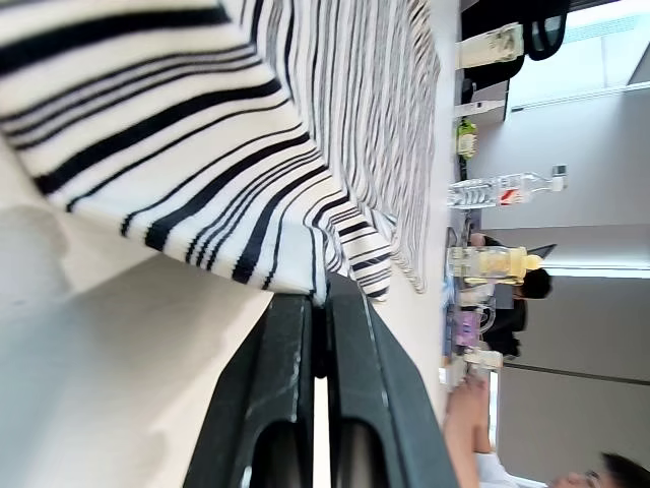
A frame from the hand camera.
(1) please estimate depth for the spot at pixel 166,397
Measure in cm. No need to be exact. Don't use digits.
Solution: Nine centimetres.
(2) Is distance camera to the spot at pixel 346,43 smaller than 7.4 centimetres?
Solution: Nope.
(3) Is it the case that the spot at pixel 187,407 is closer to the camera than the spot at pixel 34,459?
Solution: Nope.
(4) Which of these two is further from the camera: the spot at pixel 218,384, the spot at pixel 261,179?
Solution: The spot at pixel 261,179.
